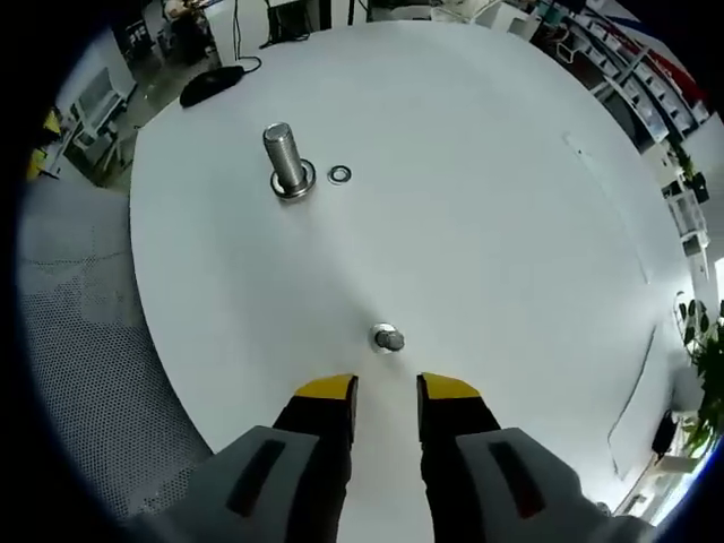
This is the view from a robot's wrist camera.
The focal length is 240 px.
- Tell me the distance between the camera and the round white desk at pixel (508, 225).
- approx. 19.0 centimetres
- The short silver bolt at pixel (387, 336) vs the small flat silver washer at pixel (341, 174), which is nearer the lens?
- the short silver bolt
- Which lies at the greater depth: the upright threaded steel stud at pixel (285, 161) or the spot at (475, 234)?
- the spot at (475, 234)
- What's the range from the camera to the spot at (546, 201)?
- approx. 20.1 centimetres
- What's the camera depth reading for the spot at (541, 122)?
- approx. 24.1 centimetres
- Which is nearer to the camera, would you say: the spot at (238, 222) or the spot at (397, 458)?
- the spot at (397, 458)
